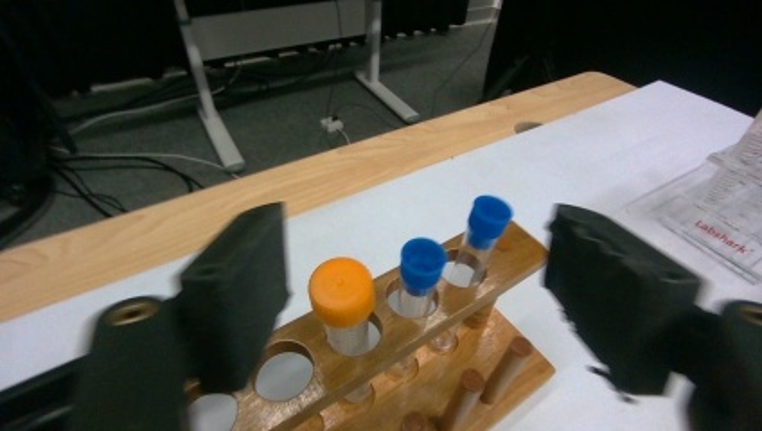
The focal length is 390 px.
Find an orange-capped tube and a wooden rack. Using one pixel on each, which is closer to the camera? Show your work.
Orange-capped tube: at (344, 300), depth ≈ 12.0 cm
Wooden rack: at (502, 261), depth ≈ 18.9 cm
Compare the depths: 12.0 < 18.9
Closer: orange-capped tube
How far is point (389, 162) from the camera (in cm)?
42.2
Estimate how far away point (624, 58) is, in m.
1.162
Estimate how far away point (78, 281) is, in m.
0.294
